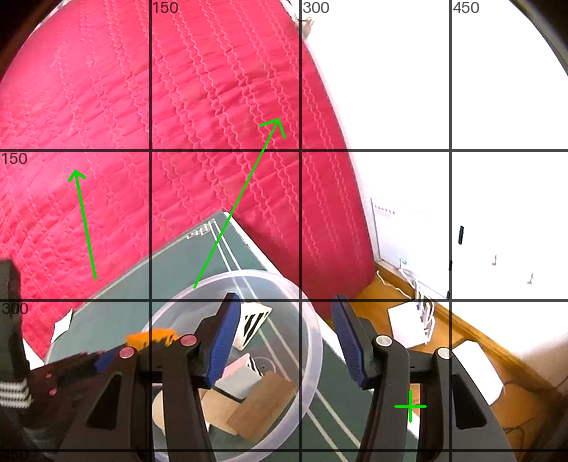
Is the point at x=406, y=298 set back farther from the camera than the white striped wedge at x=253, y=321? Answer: yes
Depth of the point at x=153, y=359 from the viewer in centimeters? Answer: 6.6 centimeters
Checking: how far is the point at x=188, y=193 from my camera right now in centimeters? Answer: 57.5 centimeters
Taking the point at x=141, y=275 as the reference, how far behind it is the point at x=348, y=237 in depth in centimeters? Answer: 43.0 centimeters
